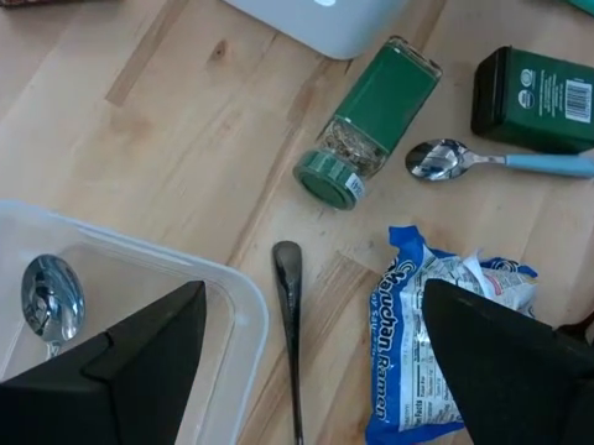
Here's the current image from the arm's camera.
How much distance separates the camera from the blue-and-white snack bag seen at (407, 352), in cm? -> I'd say 23 cm.
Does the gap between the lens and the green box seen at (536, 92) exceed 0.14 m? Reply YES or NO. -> YES.
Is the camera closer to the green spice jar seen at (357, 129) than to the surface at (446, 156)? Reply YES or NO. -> YES.
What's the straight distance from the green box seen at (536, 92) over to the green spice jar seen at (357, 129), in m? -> approx 0.14 m
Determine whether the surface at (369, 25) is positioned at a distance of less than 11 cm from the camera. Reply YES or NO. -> NO.
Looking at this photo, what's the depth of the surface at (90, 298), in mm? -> It's about 235 mm away.
